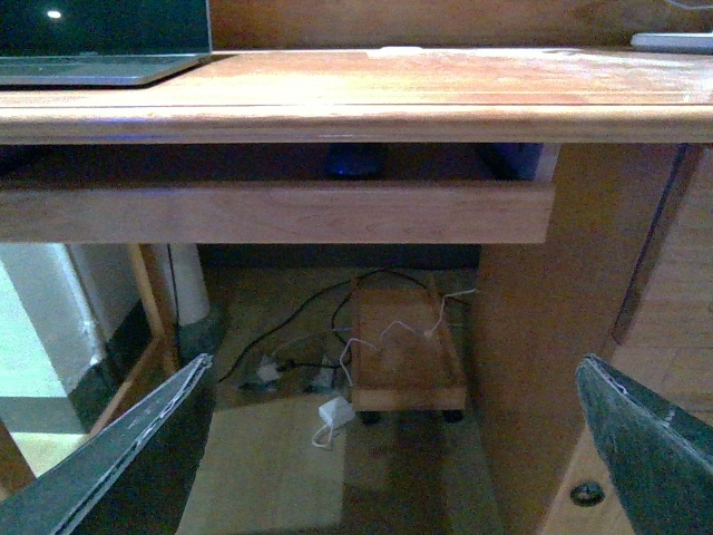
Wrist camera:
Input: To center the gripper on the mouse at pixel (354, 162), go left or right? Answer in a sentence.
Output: The mouse at pixel (354, 162) lies to the gripper's left.
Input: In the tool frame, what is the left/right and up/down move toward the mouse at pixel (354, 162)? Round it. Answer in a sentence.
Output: The alignment correction needed for the mouse at pixel (354, 162) in gripper coordinates is 1 centimeter left and 3 centimeters down.
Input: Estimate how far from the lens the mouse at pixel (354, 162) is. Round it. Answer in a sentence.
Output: The photo places the mouse at pixel (354, 162) at a depth of 36 centimeters.
